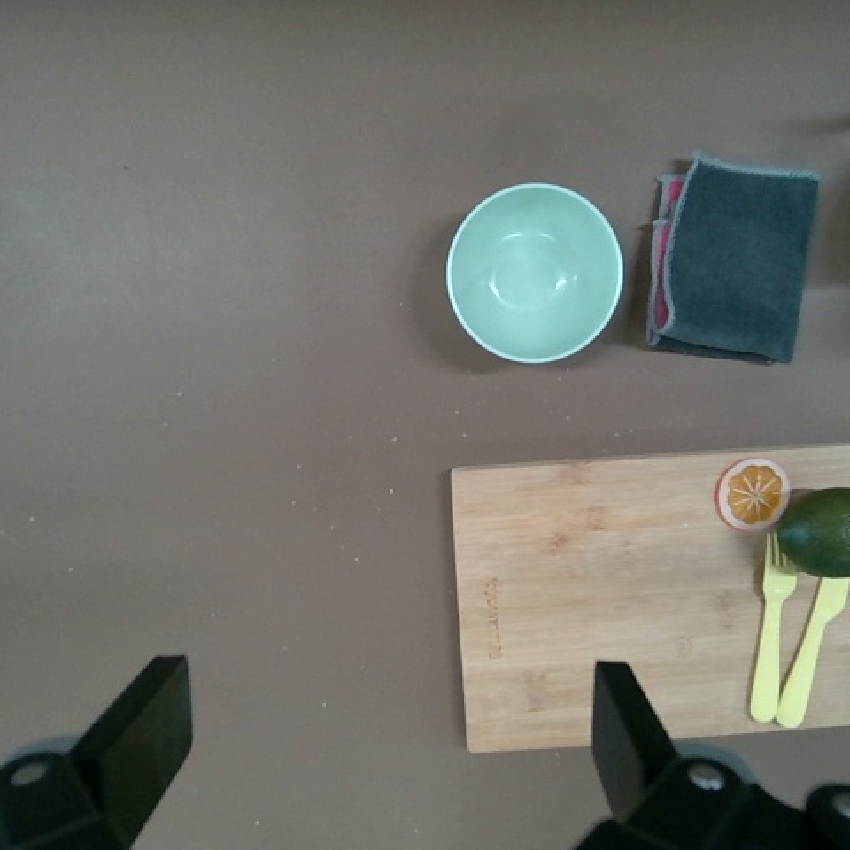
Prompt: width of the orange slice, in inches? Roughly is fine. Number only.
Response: 2

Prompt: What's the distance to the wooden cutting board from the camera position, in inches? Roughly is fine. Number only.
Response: 21

